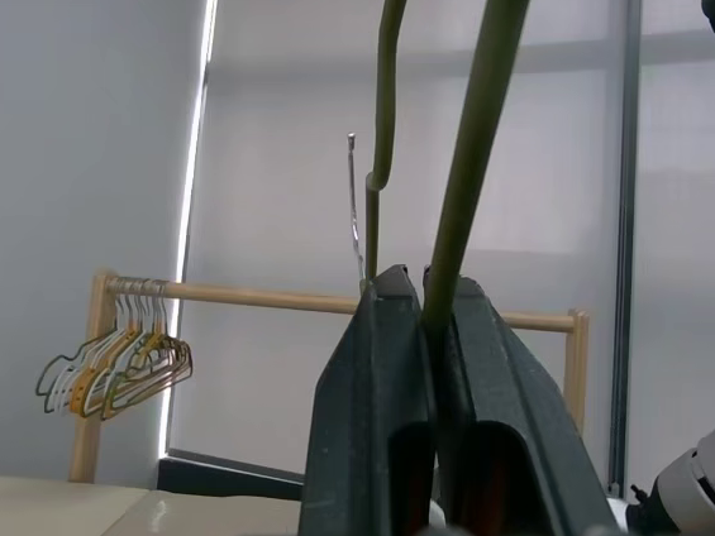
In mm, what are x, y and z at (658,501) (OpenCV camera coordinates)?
(197, 153, 322)

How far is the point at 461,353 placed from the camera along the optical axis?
67 millimetres

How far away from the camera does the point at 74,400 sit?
2.238 ft

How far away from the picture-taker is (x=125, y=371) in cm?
75.4

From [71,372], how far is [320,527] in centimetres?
77.9

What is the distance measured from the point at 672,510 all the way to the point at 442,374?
33.3 cm

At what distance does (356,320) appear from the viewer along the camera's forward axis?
7.7 cm

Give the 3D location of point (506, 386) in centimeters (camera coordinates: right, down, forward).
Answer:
(1.9, 1.5, 6.4)

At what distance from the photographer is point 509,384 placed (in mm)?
64

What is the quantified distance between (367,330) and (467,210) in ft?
0.072

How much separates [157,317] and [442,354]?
83.4 centimetres

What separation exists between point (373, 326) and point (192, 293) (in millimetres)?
812

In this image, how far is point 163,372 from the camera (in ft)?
2.838

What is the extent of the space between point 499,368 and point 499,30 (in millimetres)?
41

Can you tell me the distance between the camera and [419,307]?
0.248ft

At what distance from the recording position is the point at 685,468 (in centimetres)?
31.0

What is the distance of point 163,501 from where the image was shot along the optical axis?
748 millimetres

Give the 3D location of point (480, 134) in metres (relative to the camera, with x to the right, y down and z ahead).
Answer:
(0.015, -0.016, 0.059)
